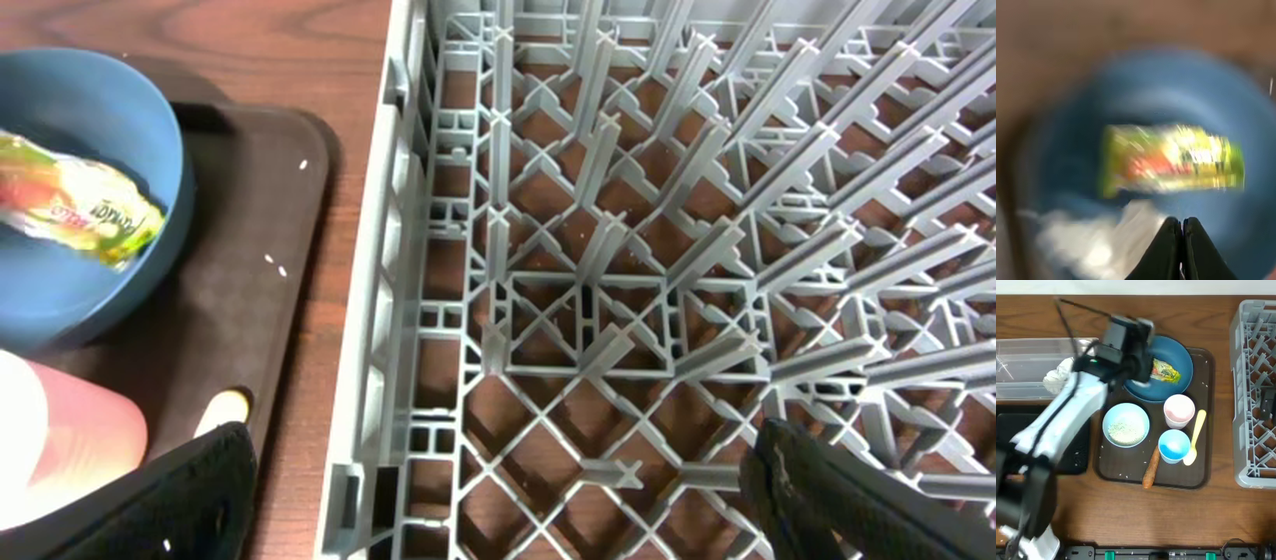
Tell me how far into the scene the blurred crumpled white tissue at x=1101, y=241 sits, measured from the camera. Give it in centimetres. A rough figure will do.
22 cm
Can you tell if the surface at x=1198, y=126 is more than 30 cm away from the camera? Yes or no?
no
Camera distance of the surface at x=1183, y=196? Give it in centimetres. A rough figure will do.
23 cm
